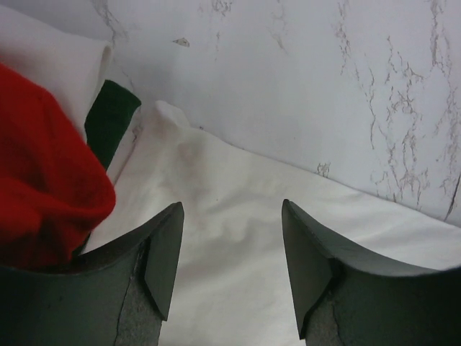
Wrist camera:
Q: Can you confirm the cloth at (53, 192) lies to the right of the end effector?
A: nope
